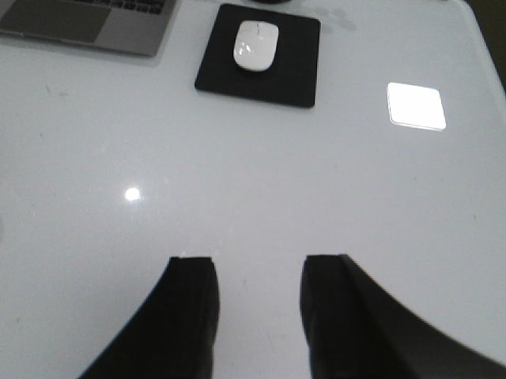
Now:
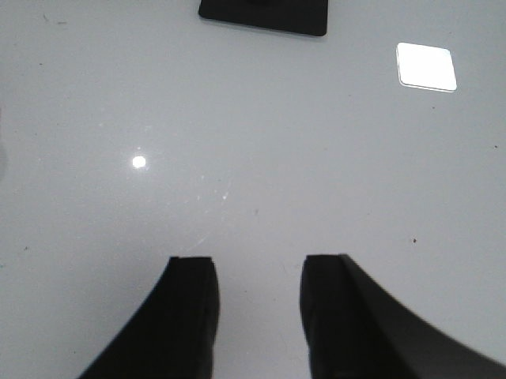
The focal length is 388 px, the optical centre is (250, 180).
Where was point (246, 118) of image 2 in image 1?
[238, 189]
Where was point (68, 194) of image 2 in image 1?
[63, 270]
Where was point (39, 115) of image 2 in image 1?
[38, 188]
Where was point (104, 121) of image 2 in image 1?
[101, 194]
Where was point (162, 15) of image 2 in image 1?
[160, 87]
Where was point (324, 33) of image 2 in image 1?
[312, 105]
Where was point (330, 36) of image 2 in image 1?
[319, 107]
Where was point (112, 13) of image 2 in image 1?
[113, 84]
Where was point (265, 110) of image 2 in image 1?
[256, 181]
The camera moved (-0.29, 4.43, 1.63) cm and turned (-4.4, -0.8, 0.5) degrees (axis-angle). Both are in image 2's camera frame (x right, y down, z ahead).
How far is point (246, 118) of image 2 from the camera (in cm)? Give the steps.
Match in image 1: (238, 189)
Lens distortion: small
Without the rotation = (238, 189) rotated by (4.4, 0.8, -0.5) degrees = (243, 159)
Disparity in y = 159 − 118 = 41 px
Pixels from centre = 159 − 180 = -21 px
Depth = (focal length × move down − pixels from centre × move ahead) / disparity = (388 × 4.43 − (-21) × 1.63) / 41 = (1718.84 − (-34.23)) / 41 = 1753.07 / 41 = 42.8 cm
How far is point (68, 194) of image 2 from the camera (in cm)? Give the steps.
Match in image 1: (63, 270)
Lens distortion: small
Without the rotation = (63, 270) rotated by (4.4, 0.8, -0.5) degrees = (73, 240)
Disparity in y = 240 − 194 = 46 px
Pixels from centre = 240 − 180 = 60 px
Depth = (focal length × move down − pixels from centre × move ahead) / disparity = (388 × 4.43 − 60 × 1.63) / 46 = (1718.84 − 97.8) / 46 = 1621.04 / 46 = 35.2 cm
